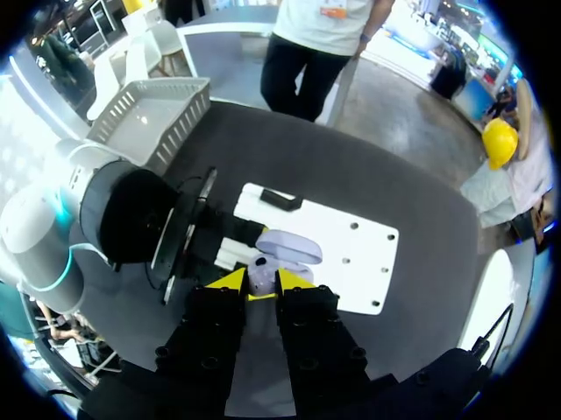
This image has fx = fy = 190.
the point at 183,124 vs the point at 142,70, which is further away -> the point at 142,70
Tell me: the point at 307,213 or the point at 312,262, which is nearer the camera? -> the point at 312,262
What is the Euclidean distance between the point at 307,213 and the point at 142,70? Give it in cm. -> 137.0 cm
So which is further, the point at 229,73 or the point at 415,240? -> the point at 229,73
The point at 350,108 is how far from the camera? Give it in cm. -> 126.8 cm
How far apart, point to point, are the point at 350,108 and the point at 312,262? Give it in cm. -> 153.9 cm
